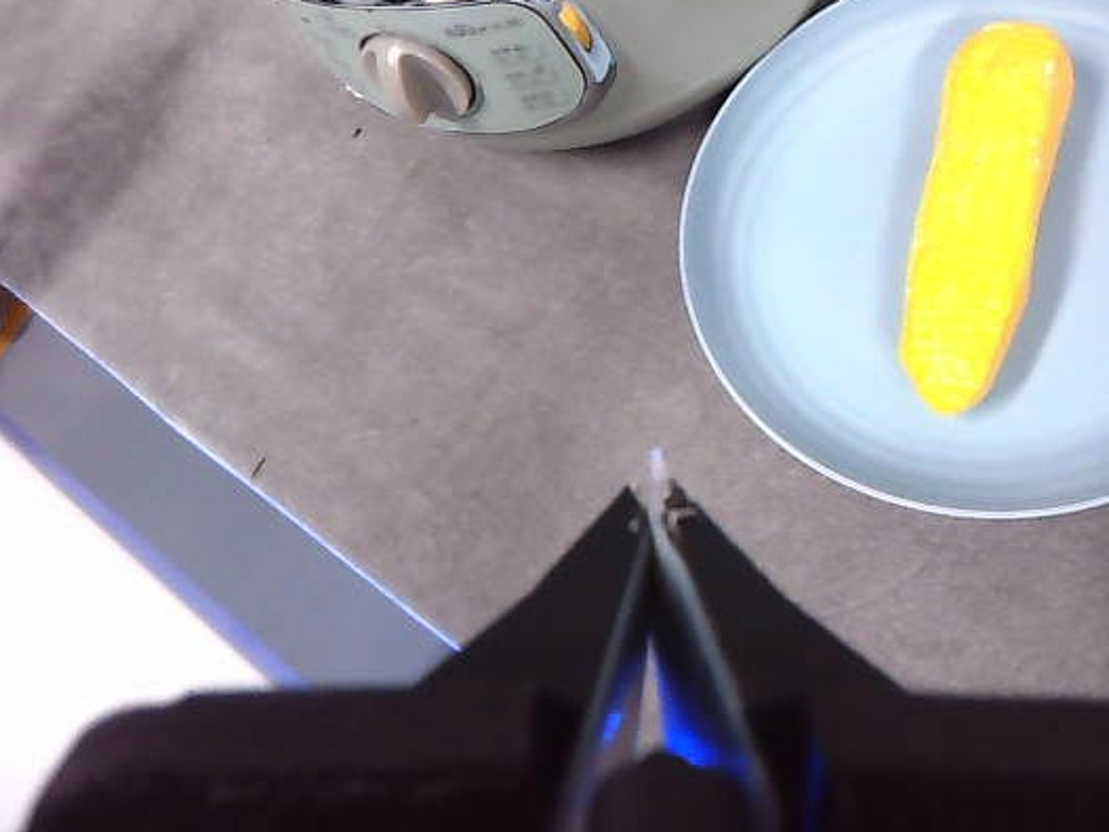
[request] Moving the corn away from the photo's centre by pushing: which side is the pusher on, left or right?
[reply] left
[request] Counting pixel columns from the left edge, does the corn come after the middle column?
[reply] yes
